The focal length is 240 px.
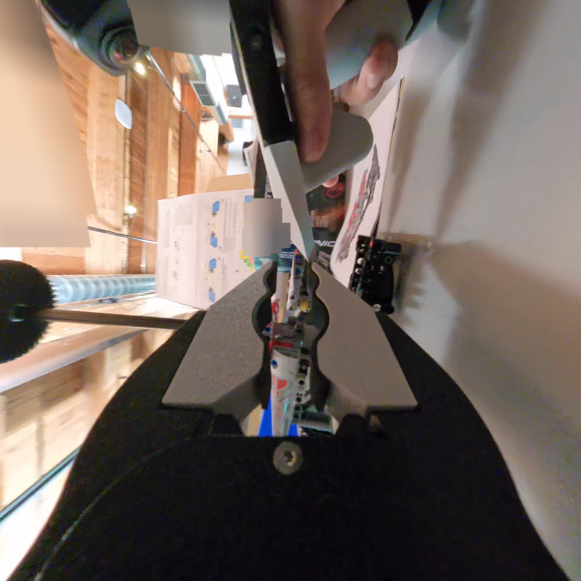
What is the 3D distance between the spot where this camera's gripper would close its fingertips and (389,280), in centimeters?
6.8

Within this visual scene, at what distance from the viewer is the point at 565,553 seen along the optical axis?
6.2 centimetres

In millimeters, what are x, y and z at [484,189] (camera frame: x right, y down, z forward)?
(77, -40, 97)

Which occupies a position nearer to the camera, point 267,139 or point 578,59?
point 578,59

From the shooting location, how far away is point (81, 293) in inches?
86.32

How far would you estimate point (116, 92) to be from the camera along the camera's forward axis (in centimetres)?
303.3

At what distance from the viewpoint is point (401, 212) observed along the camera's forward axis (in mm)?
170

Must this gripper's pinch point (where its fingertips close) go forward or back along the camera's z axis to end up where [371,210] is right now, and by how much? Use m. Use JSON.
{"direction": "forward", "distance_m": 0.078}

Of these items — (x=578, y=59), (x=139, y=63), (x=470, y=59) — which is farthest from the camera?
(x=139, y=63)

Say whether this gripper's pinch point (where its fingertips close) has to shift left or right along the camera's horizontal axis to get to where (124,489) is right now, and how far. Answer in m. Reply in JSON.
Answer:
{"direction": "left", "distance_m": 0.031}

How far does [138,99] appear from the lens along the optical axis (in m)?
3.911

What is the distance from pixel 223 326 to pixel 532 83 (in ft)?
0.429

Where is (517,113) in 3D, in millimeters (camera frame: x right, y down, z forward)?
(78, -61, 84)

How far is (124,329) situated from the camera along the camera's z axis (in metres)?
2.824

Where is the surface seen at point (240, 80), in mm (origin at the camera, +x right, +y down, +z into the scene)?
(-31, -131, 152)

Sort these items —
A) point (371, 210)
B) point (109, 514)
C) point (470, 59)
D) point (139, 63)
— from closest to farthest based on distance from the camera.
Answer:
point (109, 514) → point (470, 59) → point (371, 210) → point (139, 63)

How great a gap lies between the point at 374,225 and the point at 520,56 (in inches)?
5.30

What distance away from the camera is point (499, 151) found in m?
0.090

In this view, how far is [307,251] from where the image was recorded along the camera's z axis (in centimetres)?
14.2

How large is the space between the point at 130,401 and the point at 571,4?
0.164m

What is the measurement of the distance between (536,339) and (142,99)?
5.642 metres

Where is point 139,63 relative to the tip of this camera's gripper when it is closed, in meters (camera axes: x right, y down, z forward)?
(-2.212, -3.323, 3.429)

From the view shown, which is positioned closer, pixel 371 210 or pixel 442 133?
pixel 442 133

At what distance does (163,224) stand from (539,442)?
2.618ft

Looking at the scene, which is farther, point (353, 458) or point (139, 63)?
point (139, 63)

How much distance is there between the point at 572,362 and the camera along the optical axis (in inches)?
2.47

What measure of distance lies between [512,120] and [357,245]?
0.316ft
